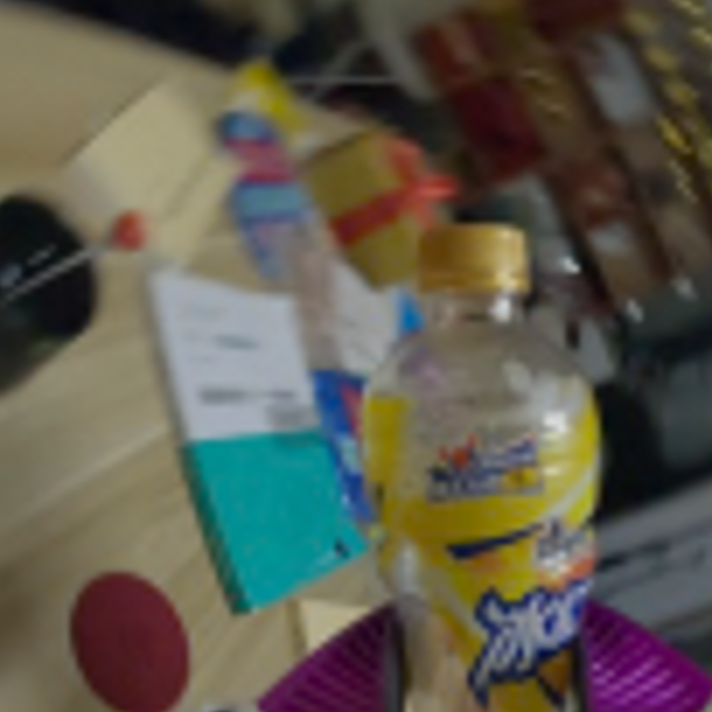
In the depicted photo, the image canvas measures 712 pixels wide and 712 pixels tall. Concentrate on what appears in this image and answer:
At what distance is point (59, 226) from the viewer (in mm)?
303

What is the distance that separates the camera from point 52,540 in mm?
306

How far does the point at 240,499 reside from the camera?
17.87 inches

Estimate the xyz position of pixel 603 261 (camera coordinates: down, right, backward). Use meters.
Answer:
(-0.508, 1.287, -3.006)

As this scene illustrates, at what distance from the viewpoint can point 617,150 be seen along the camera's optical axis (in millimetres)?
2866

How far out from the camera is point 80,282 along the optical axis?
1.021ft

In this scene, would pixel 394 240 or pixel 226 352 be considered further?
pixel 394 240

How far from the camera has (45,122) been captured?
1.341 ft

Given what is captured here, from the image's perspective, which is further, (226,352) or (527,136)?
(527,136)

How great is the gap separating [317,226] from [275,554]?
0.477 meters

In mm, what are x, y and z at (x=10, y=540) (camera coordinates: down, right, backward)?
(95, -193, -279)

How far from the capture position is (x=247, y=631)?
0.410m

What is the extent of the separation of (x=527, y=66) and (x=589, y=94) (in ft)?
1.219

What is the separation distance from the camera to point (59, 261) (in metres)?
0.308

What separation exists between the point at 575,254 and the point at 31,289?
3.103 metres

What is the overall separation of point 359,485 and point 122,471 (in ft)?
0.956

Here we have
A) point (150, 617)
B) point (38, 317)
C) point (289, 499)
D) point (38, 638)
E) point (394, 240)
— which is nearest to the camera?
point (38, 638)

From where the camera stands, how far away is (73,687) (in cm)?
26.7

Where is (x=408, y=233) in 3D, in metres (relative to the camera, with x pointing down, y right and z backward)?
(-0.163, 0.066, -0.804)

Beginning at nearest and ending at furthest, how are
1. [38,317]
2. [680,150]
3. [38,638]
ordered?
[38,638] → [38,317] → [680,150]

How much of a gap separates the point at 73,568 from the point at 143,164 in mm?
338

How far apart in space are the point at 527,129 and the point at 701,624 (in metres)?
3.367

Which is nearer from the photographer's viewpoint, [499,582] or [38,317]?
[499,582]
